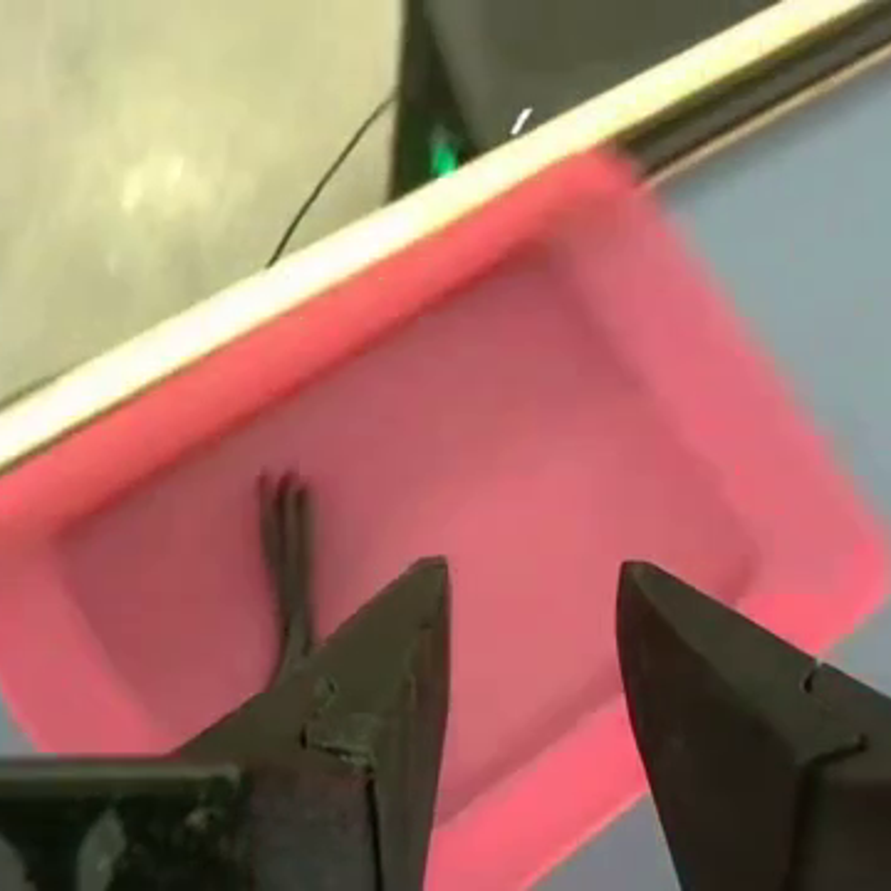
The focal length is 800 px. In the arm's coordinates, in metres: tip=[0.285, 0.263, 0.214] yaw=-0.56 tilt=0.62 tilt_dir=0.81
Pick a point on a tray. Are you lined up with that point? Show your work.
Tray: at (706, 421)
Where the gripper would land, going straight down: (419, 640)
Gap right in the picture: about 0.111 m
Gap up in the picture: about 0.083 m
Picture right, in the arm's axes = (cos(yaw), sin(yaw)) = (cos(-0.56), sin(-0.56)) = (0.847, -0.531)
Picture up, in the arm's axes = (-sin(yaw), cos(yaw)) = (0.531, 0.847)
Move = gap right * picture right + gap up * picture up = 0.111 * (0.847, -0.531) + 0.083 * (0.531, 0.847) = (0.138, 0.011) m
Goal = tip + move = (0.285, 0.263) + (0.138, 0.011) = (0.423, 0.274) m
Length of the move = sqrt(0.138^2 + 0.011^2) = 0.138 m
Lined up (within 0.02 m)? 0.138 >= 0.02, so no
